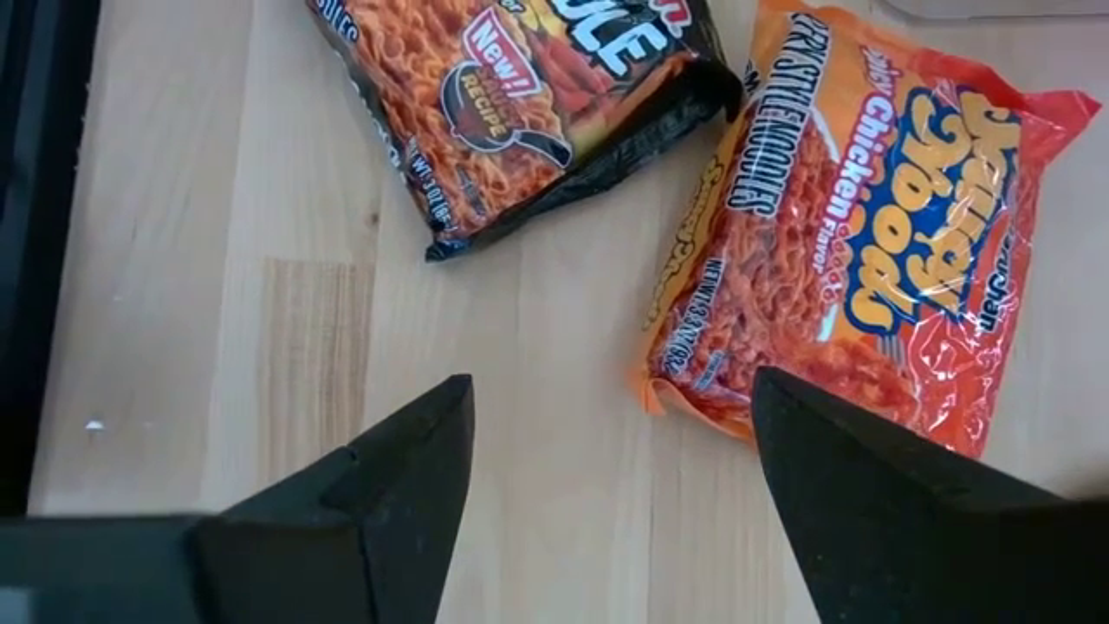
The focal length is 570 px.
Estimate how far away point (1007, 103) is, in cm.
16.8
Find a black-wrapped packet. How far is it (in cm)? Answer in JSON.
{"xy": [522, 94], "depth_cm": 15.6}
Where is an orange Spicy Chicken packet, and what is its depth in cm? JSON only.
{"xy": [858, 260], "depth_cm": 15.2}
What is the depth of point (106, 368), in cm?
15.9
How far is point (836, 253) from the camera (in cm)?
15.1
